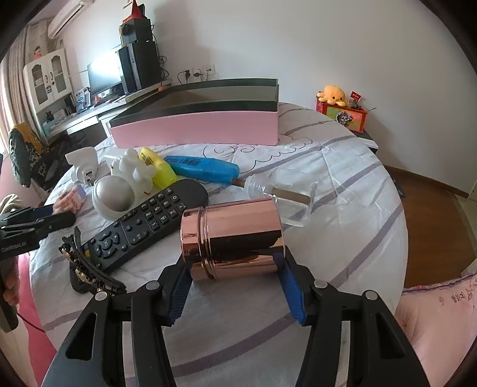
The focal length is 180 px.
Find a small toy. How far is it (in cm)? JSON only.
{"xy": [333, 94], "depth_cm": 83.3}
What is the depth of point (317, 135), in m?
0.233
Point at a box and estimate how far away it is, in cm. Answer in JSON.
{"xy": [353, 118], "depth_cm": 88.1}
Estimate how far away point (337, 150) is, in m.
0.201
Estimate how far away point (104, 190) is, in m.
0.130
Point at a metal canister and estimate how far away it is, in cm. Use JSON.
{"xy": [229, 239], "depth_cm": 8.7}
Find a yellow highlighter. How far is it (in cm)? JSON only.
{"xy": [164, 176], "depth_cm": 16.9}
